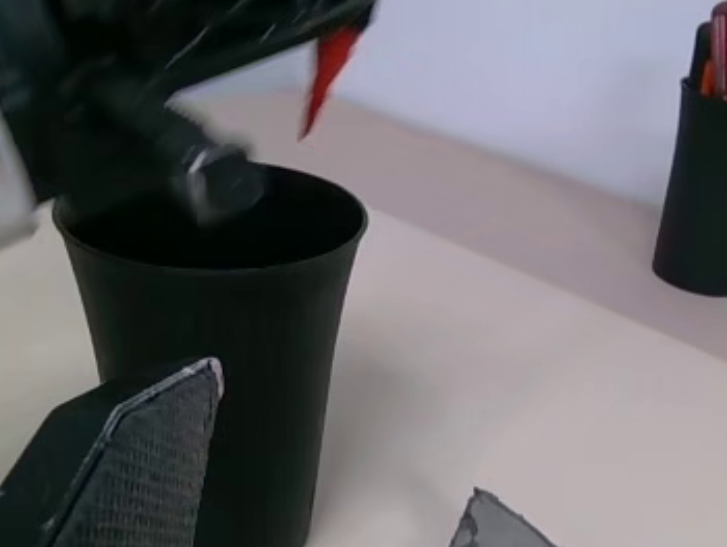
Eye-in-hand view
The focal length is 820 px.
Give me the range from the camera to the surface at <599, 333>. Approximately 42.2 centimeters
Checking: how far is the surface at <260, 525> from the surface at <599, 333>? Approximately 24.6 centimeters
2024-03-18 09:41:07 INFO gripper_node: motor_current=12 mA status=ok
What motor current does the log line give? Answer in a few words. 12 mA
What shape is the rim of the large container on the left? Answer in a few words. Round, seen as an oval
If I'm looking through this camera, how far away is the surface at <254, 331>? Approximately 19.1 centimeters
How far from the surface at <254, 331> is the wide black cup at <268, 396>? Approximately 2.7 centimeters
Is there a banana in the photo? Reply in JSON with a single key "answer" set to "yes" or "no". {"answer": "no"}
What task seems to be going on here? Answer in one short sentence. Something dark seems to be being put into or taken out of a black container.
